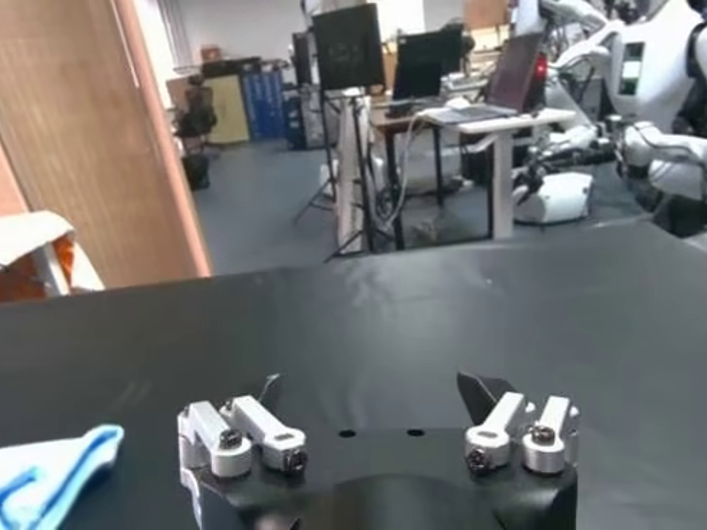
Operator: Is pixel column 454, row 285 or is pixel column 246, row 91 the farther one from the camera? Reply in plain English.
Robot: I'd go with pixel column 246, row 91.
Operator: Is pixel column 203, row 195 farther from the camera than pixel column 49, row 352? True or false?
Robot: true
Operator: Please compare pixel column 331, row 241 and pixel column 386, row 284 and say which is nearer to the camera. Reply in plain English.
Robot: pixel column 386, row 284
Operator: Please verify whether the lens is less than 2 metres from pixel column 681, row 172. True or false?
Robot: true
